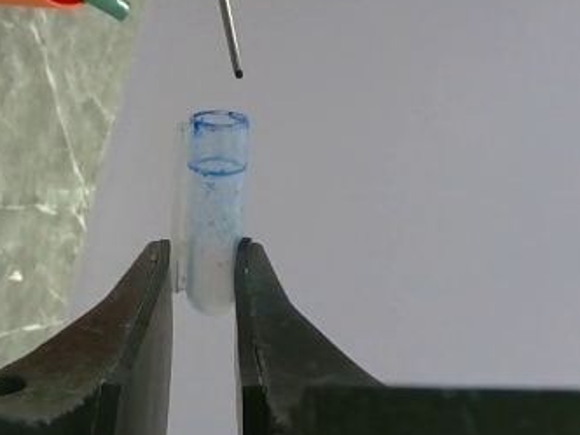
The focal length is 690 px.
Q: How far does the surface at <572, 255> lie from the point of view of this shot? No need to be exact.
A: About 0.55 m
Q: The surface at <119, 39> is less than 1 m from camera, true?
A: Yep
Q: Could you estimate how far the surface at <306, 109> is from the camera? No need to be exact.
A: About 0.61 m
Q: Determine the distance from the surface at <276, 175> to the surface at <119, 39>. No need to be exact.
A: About 0.19 m
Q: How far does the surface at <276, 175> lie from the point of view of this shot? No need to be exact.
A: About 0.61 m
